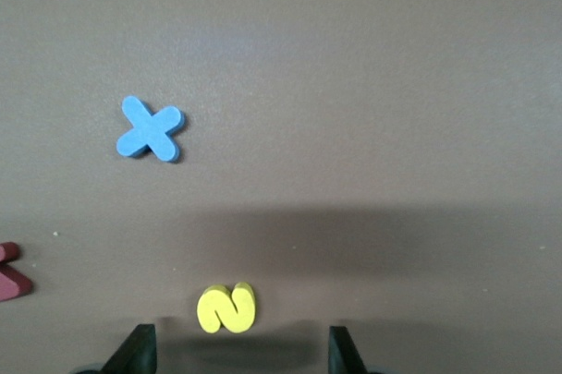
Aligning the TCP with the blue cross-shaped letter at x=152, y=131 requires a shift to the left.
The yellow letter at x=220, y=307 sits 2.4 cm from the gripper's fingertips.
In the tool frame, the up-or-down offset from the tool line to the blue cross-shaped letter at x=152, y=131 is 9.3 cm up.
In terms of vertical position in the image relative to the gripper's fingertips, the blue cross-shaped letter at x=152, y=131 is further up.
